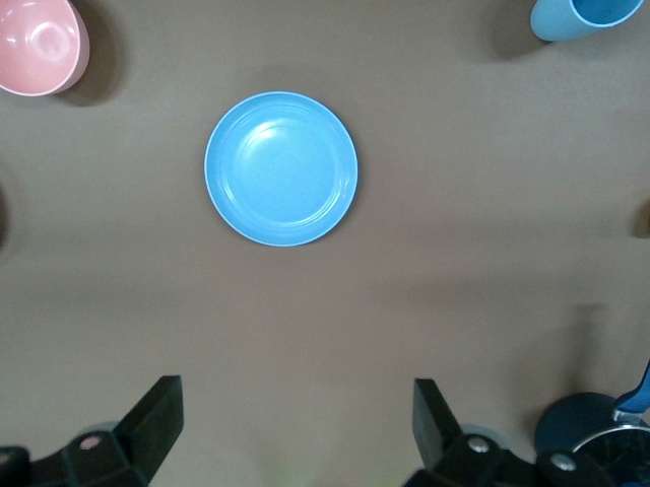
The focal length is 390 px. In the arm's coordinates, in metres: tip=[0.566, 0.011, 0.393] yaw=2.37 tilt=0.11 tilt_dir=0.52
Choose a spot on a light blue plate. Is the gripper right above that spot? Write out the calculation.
Light blue plate: pixel (280, 167)
Going straight down, the gripper lands at: (324, 229)
Error right in the picture ≈ -0.057 m
Error up in the picture ≈ 0.081 m
Picture right, in the arm's axes = (cos(yaw), sin(yaw)) = (cos(2.37), sin(2.37)) = (-0.717, 0.697)
Picture up, in the arm's axes = (-sin(yaw), cos(yaw)) = (-0.697, -0.717)
Move = error right × picture right + error up × picture up = -0.057 × (-0.717, 0.697) + 0.081 × (-0.697, -0.717) = (-0.016, -0.098) m
Goal = tip + move = (0.566, 0.011) + (-0.016, -0.098) = (0.550, -0.087) m
Distance to move = √((-0.016)² + (-0.098)²) = 0.099 m
Lined up (within 0.02 m)? 0.099 ≥ 0.02, so no
